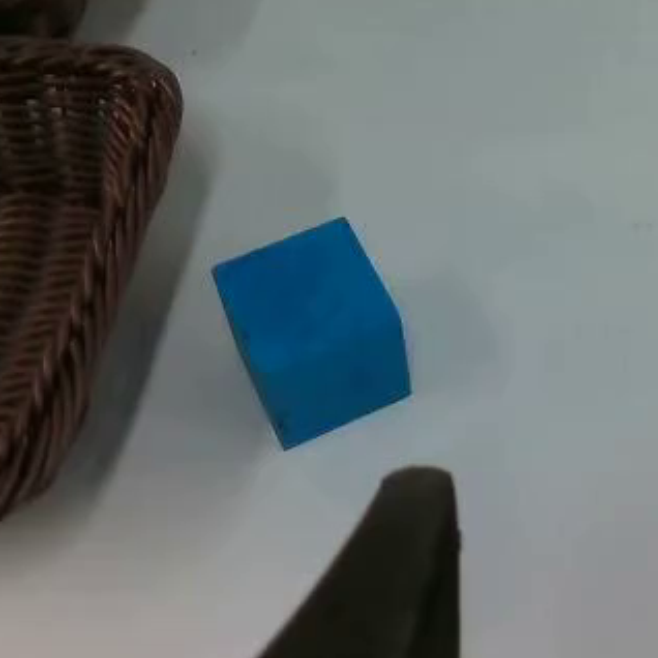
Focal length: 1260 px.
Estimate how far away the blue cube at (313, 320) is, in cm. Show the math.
Actual size ≈ 6.7 cm
Edges: (281, 241), (354, 419)
Size in pixels = √((354 − 281)² + (419 − 241)²) = 192 px
Depth = focal length × actual size ÷ size in pixels = 1260 × 6.7 ÷ 192 = 44.0 cm
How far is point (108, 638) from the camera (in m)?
0.40
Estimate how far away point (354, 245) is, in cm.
43.0
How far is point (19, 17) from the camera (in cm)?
49.9
